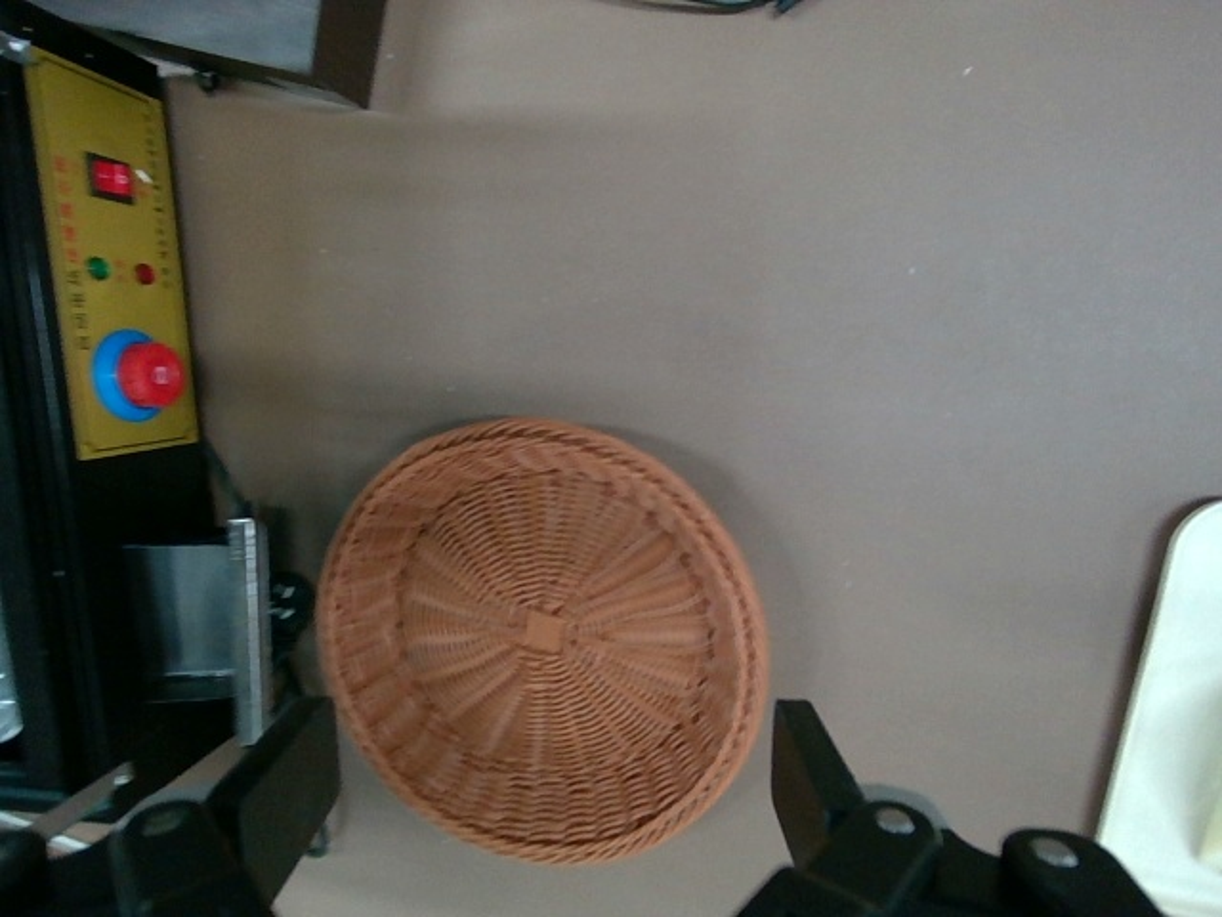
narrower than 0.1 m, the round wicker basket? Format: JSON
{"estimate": false}
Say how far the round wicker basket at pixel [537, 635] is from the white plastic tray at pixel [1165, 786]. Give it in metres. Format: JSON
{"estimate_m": 0.403}
